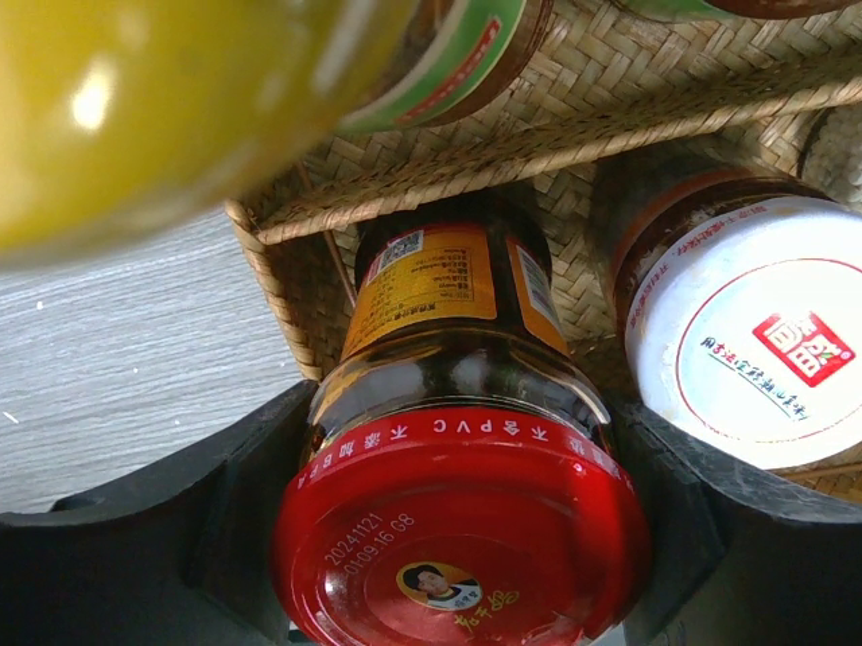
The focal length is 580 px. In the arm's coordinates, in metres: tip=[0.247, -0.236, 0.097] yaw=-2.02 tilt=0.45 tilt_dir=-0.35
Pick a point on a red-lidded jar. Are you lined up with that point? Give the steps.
Red-lidded jar: pixel (459, 537)
Where the gripper would land: (456, 396)
Offset right in the image ≈ 0.005 m
Offset up in the image ≈ 0.015 m, after correcting for the viewing angle (in raw pixels, the point is below the landing spot)
Image right, in the arm's axes = (cos(yaw), sin(yaw)) = (cos(-2.02), sin(-2.02)) = (-0.434, -0.901)
Image up, in the arm's axes = (-sin(yaw), cos(yaw)) = (0.901, -0.434)
Move = offset right · image right + offset up · image up = 0.005 · (-0.434, -0.901) + 0.015 · (0.901, -0.434) = (0.011, -0.011) m
Goal = tip + move = (0.247, -0.236) + (0.011, -0.011) = (0.258, -0.247) m
Distance to move = √(0.011² + (-0.011)²) = 0.016 m
Lined up (within 0.02 m)? 0.016 < 0.02, so yes
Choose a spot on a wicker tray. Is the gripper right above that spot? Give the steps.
Wicker tray: pixel (631, 81)
Where the gripper would land: (456, 396)
Offset right in the image ≈ 0.052 m
Offset up in the image ≈ 0.073 m
Image right, in the arm's axes = (cos(yaw), sin(yaw)) = (cos(-2.02), sin(-2.02)) = (-0.434, -0.901)
Image up, in the arm's axes = (-sin(yaw), cos(yaw)) = (0.901, -0.434)
Move = offset right · image right + offset up · image up = 0.052 · (-0.434, -0.901) + 0.073 · (0.901, -0.434) = (0.043, -0.079) m
Goal = tip + move = (0.247, -0.236) + (0.043, -0.079) = (0.290, -0.315) m
Distance to move = √(0.043² + (-0.079)²) = 0.090 m
Lined up (within 0.02 m)? 0.090 ≥ 0.02, so no
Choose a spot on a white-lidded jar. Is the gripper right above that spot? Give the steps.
White-lidded jar: pixel (777, 299)
Where the gripper would land: (456, 396)
Offset right in the image ≈ 0.066 m
Offset up in the image ≈ 0.036 m
Image right, in the arm's axes = (cos(yaw), sin(yaw)) = (cos(-2.02), sin(-2.02)) = (-0.434, -0.901)
Image up, in the arm's axes = (-sin(yaw), cos(yaw)) = (0.901, -0.434)
Move = offset right · image right + offset up · image up = 0.066 · (-0.434, -0.901) + 0.036 · (0.901, -0.434) = (0.004, -0.075) m
Goal = tip + move = (0.247, -0.236) + (0.004, -0.075) = (0.251, -0.311) m
Distance to move = √(0.004² + (-0.075)²) = 0.075 m
Lined up (within 0.02 m)? 0.075 ≥ 0.02, so no
